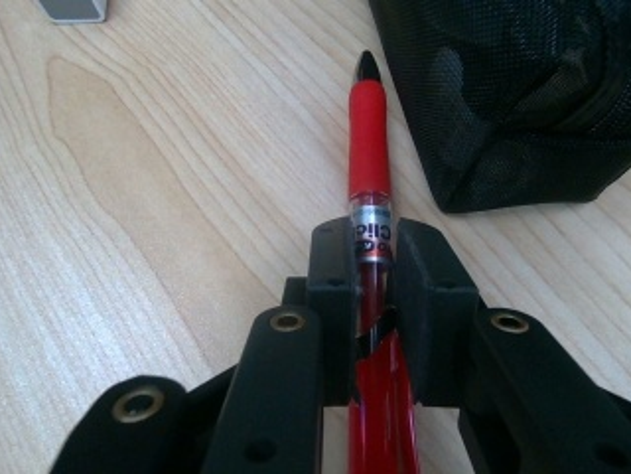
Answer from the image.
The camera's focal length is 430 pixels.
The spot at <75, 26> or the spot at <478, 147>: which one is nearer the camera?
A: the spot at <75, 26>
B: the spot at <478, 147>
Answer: B: the spot at <478, 147>
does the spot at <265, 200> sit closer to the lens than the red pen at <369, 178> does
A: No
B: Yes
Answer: A: No
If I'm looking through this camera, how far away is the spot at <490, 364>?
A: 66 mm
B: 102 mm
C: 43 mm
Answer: A: 66 mm
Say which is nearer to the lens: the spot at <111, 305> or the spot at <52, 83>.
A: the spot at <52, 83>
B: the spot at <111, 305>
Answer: B: the spot at <111, 305>
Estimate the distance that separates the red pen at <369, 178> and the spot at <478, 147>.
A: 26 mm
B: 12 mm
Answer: A: 26 mm
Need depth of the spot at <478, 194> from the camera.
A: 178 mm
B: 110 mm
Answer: B: 110 mm
